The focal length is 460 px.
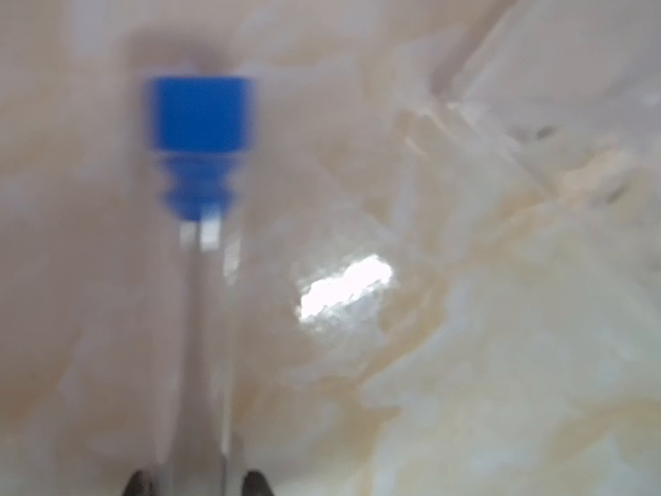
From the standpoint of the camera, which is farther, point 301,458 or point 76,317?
point 301,458

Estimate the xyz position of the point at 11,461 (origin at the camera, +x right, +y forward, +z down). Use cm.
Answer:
(-6.5, 8.3, 4.2)

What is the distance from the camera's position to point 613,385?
0.120 meters

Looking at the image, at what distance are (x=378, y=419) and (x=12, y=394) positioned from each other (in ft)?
0.248

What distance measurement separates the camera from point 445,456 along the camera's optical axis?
0.373ft

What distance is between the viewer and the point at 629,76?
98mm

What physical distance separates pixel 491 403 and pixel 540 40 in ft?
0.220

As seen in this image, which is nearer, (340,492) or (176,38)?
(176,38)

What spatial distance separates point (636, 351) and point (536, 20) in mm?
68

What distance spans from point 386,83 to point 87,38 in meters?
0.051

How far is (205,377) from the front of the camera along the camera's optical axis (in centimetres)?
9.1

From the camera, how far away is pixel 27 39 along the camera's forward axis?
63 millimetres

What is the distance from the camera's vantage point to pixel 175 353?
0.087 meters

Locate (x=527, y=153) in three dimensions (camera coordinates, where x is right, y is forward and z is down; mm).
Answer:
(33, 97, -16)

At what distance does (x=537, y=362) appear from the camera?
0.369ft

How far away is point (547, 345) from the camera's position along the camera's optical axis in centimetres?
11.2
